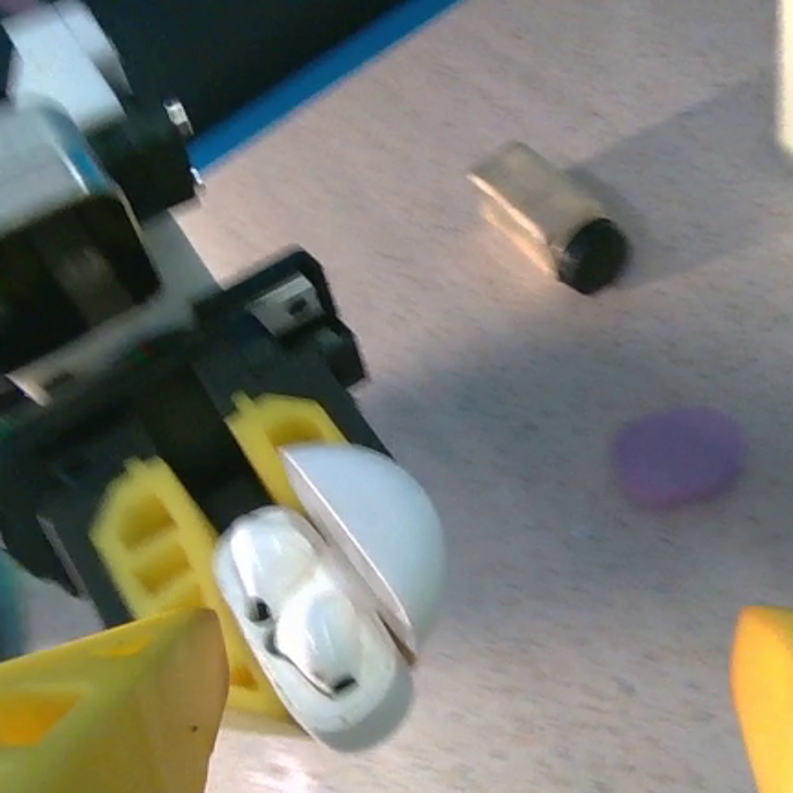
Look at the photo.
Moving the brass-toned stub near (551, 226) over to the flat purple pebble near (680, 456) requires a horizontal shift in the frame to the right.
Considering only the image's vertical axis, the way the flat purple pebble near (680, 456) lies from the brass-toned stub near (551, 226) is down.
